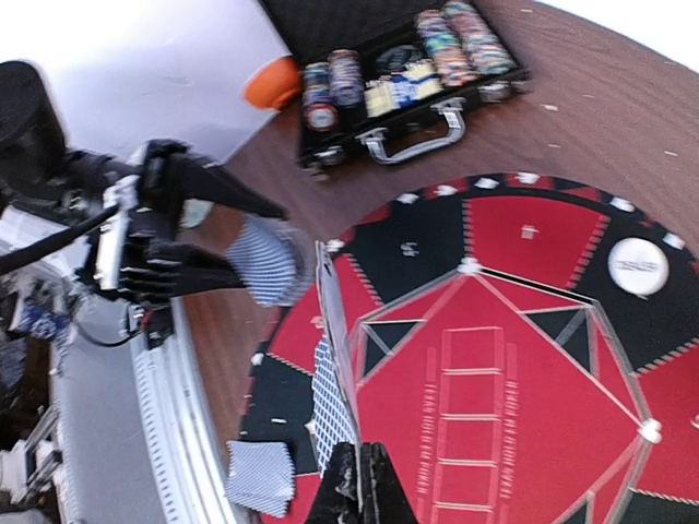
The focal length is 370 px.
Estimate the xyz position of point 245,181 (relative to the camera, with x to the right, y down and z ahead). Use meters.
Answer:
(-0.169, -0.119, 0.550)

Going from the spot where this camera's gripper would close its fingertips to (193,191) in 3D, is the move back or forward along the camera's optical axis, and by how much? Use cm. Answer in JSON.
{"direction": "forward", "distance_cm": 11.5}

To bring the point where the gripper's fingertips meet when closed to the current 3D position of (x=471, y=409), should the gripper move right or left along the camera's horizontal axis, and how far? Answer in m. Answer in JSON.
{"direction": "right", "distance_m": 0.091}

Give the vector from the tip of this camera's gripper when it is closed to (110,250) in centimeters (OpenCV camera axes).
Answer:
(-10.9, -5.8, 4.8)

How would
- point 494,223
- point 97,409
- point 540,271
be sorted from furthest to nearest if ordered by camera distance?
point 97,409
point 494,223
point 540,271

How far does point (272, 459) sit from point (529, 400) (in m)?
0.243

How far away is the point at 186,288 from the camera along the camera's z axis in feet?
0.749

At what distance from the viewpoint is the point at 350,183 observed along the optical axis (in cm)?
43.4

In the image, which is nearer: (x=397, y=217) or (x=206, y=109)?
(x=397, y=217)

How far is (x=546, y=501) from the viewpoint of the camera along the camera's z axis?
20.8 cm

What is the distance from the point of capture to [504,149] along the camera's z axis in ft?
1.145

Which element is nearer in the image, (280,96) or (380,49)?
(380,49)

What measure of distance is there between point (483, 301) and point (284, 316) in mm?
212

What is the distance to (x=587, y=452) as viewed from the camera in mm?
209

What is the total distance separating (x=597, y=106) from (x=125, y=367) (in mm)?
759

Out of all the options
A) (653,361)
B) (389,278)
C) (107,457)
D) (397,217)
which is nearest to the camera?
(653,361)

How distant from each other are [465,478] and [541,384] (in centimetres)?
9.3

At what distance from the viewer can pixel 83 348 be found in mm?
640

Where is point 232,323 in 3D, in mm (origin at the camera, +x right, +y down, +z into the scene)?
(-152, 80, 439)

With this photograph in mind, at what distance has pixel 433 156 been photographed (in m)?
0.390

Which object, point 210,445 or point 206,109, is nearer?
point 210,445

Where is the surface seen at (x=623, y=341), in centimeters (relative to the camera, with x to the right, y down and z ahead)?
(20.5, 6.3, 22.7)

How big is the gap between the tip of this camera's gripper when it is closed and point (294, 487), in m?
0.278

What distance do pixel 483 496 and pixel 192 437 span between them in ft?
1.129

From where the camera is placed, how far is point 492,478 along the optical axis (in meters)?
0.236

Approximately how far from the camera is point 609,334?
23.5cm

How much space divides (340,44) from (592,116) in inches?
15.21
